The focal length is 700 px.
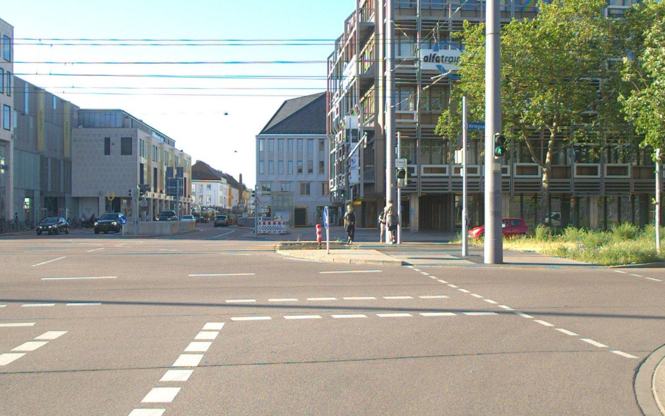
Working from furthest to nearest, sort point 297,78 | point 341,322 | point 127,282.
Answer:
point 297,78 → point 127,282 → point 341,322

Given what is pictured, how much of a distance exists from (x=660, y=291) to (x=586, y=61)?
135ft

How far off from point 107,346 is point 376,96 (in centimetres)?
4990

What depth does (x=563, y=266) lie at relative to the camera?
17.5 meters

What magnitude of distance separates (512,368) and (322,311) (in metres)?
3.95

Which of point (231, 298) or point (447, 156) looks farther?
point (447, 156)

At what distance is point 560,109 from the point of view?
53.1 m

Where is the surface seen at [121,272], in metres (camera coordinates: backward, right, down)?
(-15.77, -4.76, 1.38)

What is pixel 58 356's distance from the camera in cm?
709

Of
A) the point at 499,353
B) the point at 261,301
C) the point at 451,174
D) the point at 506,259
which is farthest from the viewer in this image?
the point at 451,174

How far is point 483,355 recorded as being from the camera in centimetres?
754

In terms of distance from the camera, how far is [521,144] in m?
57.3

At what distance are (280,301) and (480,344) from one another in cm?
417

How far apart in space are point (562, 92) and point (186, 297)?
3987cm

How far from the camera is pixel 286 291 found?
1268cm

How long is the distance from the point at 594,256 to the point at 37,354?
1600 centimetres

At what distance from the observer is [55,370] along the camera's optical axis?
21.8 feet

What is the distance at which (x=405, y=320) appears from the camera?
963 centimetres

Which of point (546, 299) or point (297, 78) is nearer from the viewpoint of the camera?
point (546, 299)

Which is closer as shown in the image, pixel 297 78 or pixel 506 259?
pixel 506 259

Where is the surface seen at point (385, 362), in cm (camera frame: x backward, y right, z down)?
(-709, 53, 148)

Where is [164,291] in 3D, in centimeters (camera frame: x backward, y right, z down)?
(-1252, -300, 142)

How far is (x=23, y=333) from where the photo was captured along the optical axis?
27.9ft
